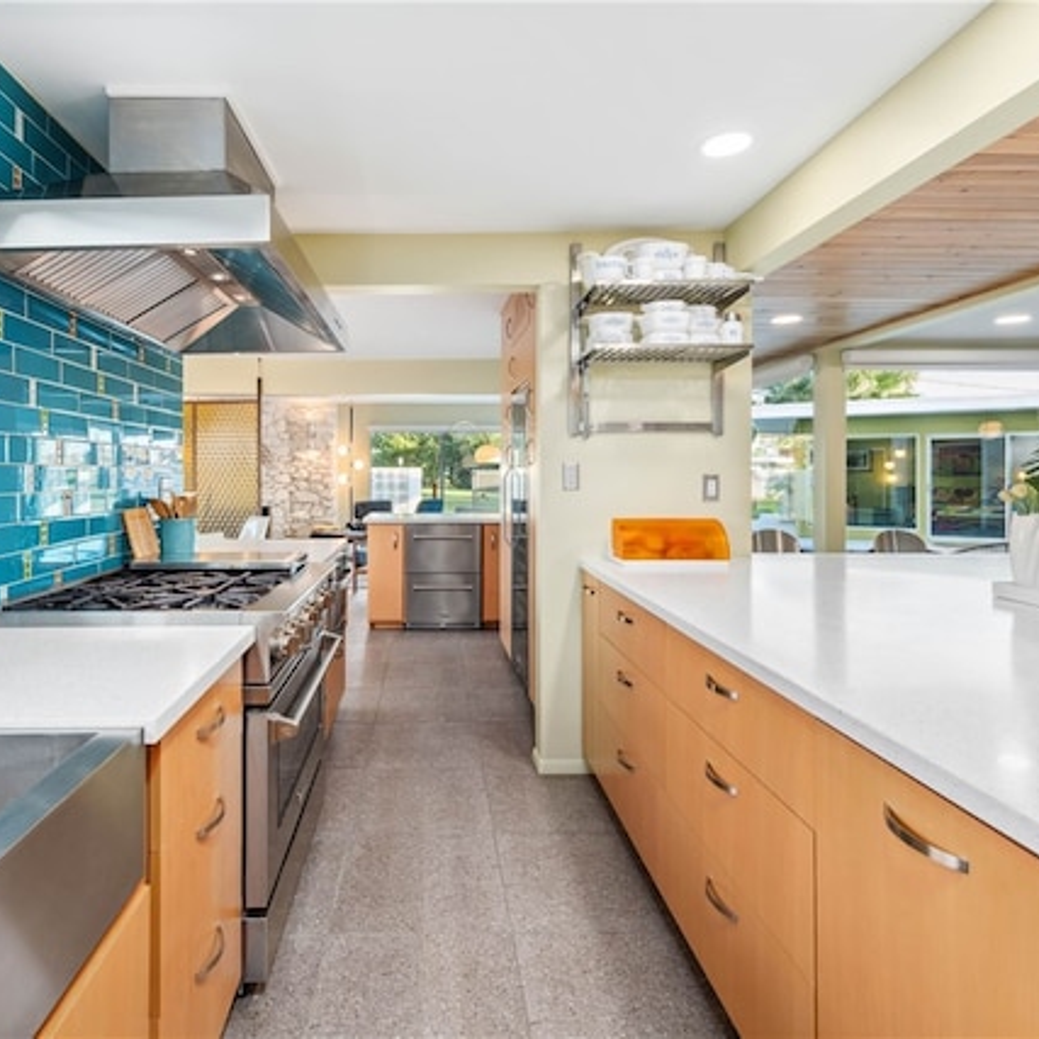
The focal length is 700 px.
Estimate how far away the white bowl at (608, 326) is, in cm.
269.1
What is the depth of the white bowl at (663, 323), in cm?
264.5
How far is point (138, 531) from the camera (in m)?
2.486
